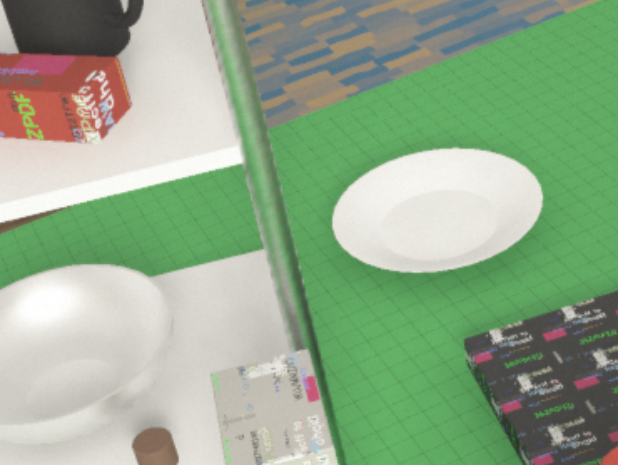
1. Is the cylinder at <156, 452> nearer the camera than the plate at <436, 209>, or is it the reverse?
the cylinder
2. At what distance from the camera does the bowl at <55, 353> appear? Report lengths in cm.
117cm
3. Which one is farther, camera-wise: pixel <139, 166> or pixel <45, 256>?
pixel <45, 256>
4. what is distance of pixel <162, 437> to the camera
Report lengths in cm.
104cm
5. Tell me if pixel <55, 393> is beyond 57cm from the camera. Return a boolean.
true
6. i need the depth for pixel <134, 410>
Report lengths in cm.
110cm
7. how far away is the plate at <436, 209> from pixel <45, 256>
Report lengths in cm.
37cm
8. what's the real distance the bowl at <55, 353> to the cylinder at <156, 452>
Report lengths in cm.
18cm
